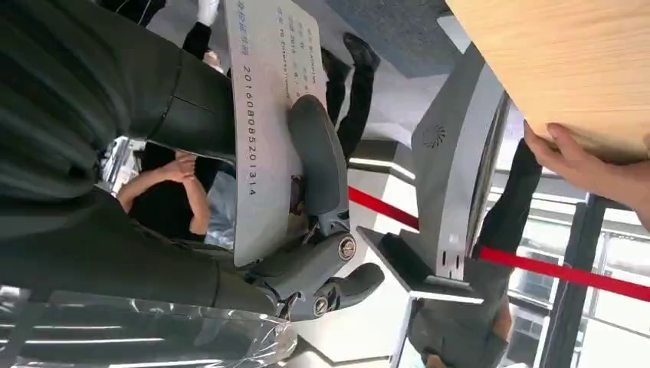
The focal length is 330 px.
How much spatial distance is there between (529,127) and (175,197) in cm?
161.4

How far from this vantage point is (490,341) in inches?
67.64

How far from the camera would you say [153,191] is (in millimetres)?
1636

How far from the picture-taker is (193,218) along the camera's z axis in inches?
66.64

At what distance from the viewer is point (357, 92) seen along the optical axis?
5.929ft

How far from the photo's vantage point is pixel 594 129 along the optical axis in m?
0.325

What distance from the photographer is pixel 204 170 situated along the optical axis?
1.797 meters

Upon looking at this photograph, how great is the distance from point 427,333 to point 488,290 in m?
0.405

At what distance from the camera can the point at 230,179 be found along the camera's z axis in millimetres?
2148

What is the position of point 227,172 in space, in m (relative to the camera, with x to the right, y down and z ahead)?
(-0.642, -0.090, 2.163)

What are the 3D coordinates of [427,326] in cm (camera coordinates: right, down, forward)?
(56.1, 77.5, 182.2)

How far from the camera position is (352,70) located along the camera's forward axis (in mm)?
2010

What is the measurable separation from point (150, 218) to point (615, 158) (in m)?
1.745

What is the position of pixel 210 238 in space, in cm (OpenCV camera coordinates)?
(-73.1, 32.6, 210.2)

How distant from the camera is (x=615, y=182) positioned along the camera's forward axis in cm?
35.0
